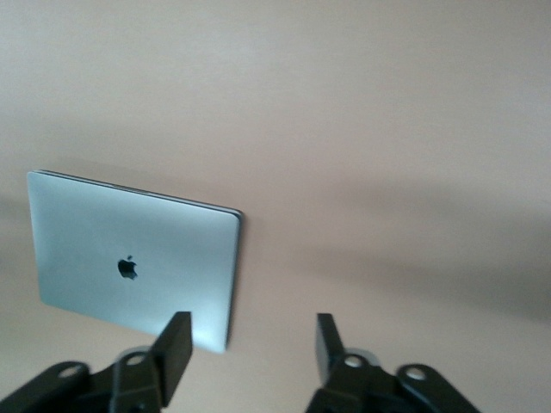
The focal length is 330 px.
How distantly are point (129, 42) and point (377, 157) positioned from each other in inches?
12.48

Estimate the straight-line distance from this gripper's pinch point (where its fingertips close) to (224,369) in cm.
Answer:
36.6

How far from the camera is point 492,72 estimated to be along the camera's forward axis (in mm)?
326

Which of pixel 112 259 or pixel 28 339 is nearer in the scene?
pixel 112 259

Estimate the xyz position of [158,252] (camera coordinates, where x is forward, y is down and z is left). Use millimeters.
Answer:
(441, 59, 158)

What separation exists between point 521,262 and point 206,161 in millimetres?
376

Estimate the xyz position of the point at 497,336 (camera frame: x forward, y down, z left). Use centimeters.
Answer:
(38.9, 15.2, -25.9)

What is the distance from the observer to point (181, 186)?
421mm

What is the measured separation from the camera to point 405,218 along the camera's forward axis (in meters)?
0.376

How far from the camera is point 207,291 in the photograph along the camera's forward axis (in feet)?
1.449

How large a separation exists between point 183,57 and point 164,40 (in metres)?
0.029

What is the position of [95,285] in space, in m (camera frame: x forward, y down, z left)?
(0.477, 0.112, 0.262)

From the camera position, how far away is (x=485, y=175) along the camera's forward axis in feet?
1.144

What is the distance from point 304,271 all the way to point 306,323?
7.5cm

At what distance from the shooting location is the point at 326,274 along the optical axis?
1.351ft

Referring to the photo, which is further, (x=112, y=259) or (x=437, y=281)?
(x=112, y=259)

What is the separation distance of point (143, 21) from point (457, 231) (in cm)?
42.8

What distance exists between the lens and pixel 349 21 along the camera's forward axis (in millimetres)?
339

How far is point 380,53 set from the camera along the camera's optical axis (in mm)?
341

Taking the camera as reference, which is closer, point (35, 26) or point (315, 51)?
point (315, 51)

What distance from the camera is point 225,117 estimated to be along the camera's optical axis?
388 millimetres

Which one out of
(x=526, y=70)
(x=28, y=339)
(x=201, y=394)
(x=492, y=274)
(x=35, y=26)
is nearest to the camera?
(x=526, y=70)

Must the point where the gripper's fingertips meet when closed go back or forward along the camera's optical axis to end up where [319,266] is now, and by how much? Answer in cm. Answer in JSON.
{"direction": "forward", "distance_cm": 24.7}

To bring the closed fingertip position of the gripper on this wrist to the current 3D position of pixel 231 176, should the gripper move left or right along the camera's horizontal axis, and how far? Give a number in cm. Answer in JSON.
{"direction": "left", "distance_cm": 4.5}

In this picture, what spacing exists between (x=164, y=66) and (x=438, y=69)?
0.989ft

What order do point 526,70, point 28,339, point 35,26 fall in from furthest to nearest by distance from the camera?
point 28,339, point 35,26, point 526,70

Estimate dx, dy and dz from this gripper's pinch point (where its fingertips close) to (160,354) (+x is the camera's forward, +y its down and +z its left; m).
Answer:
(-0.046, -0.007, 0.031)
